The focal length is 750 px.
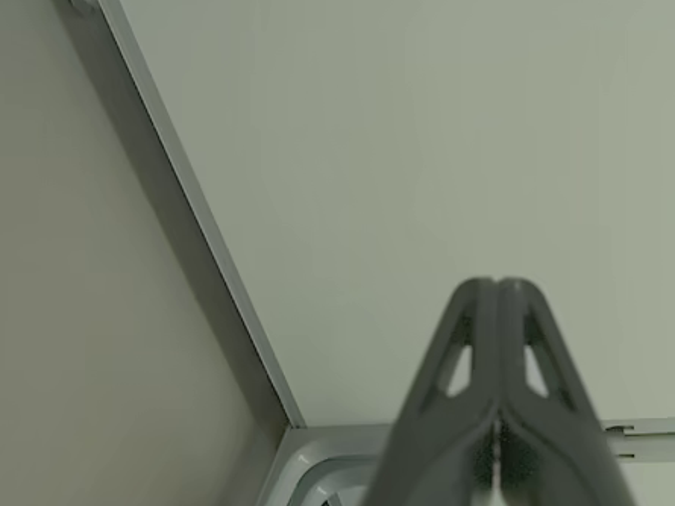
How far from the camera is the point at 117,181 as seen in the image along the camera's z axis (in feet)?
2.675

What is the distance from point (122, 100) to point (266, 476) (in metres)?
0.532

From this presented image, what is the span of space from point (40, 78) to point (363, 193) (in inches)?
12.24

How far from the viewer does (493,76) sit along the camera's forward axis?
64.8 cm

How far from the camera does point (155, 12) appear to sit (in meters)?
0.704

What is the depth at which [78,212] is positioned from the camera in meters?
0.758

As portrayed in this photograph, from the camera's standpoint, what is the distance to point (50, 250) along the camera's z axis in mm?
722

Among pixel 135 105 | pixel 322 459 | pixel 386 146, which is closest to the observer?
pixel 386 146

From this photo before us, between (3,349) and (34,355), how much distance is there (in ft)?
0.109

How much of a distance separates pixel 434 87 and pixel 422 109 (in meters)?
0.026

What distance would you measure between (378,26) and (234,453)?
0.586 m

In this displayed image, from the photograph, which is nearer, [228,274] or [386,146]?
[386,146]

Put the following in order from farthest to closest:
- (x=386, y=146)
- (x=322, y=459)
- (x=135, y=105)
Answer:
(x=322, y=459) → (x=135, y=105) → (x=386, y=146)

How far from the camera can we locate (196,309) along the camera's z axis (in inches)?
36.64

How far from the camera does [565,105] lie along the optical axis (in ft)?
2.114

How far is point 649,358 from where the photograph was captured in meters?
0.783

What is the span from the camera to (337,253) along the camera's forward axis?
809 millimetres

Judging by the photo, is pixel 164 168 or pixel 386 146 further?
pixel 164 168

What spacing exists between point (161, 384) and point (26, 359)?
0.190 metres

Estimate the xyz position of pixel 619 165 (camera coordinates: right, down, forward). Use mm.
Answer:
(265, -83, 662)

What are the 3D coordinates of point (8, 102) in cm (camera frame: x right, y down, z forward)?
(-27.8, -13.0, 69.2)

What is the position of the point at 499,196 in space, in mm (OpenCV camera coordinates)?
(161, -57, 716)
